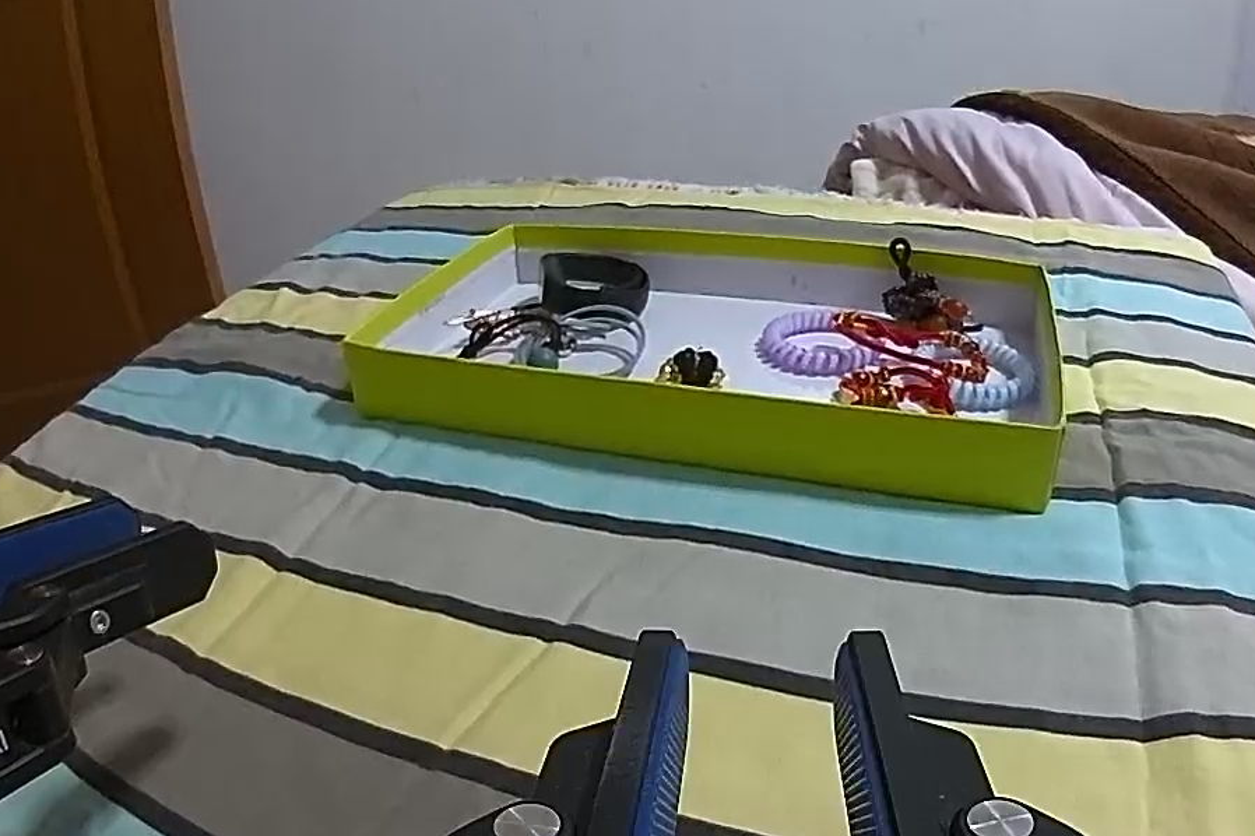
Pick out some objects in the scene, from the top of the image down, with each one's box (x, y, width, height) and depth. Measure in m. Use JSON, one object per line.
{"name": "lime green box", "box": [344, 224, 720, 288], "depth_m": 0.427}
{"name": "black bracelet", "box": [539, 253, 111, 63], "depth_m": 0.422}
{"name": "black bracelet", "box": [457, 302, 102, 57], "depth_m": 0.375}
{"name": "gray cable", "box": [513, 305, 134, 72], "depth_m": 0.388}
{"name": "red hanging ornament", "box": [833, 310, 156, 73], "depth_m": 0.358}
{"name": "red hanging ornament", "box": [834, 361, 122, 56], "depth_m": 0.327}

